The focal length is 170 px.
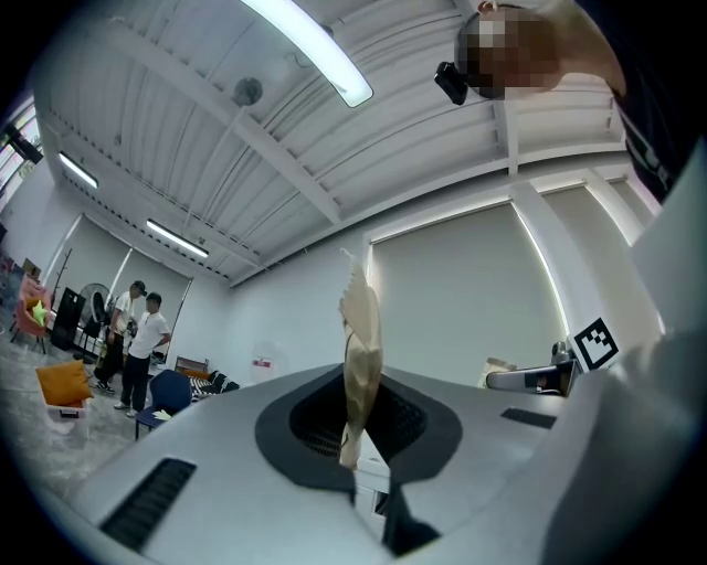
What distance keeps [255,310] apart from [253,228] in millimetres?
1408

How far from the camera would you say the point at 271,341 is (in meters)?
2.053

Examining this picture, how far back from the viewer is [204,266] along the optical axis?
11.562 feet

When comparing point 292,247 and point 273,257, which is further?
point 273,257

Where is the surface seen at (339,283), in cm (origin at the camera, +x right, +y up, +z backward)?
(-14.9, -0.5, -179.5)

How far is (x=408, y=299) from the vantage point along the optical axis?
1461 mm

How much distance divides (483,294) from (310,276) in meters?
1.889

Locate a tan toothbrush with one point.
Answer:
[362, 354]

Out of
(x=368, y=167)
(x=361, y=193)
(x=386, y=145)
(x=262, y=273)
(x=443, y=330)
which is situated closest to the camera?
(x=443, y=330)

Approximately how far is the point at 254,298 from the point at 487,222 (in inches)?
146.37

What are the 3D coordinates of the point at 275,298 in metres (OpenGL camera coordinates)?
(-1.212, -0.248, -2.457)

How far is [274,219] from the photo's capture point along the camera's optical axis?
2.198m

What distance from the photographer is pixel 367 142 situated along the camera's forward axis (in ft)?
4.274

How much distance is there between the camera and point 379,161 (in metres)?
1.470

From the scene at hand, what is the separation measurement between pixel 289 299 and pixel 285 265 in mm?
800

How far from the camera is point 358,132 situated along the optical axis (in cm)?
122.2

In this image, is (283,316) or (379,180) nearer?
(379,180)

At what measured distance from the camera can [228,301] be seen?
3.960m
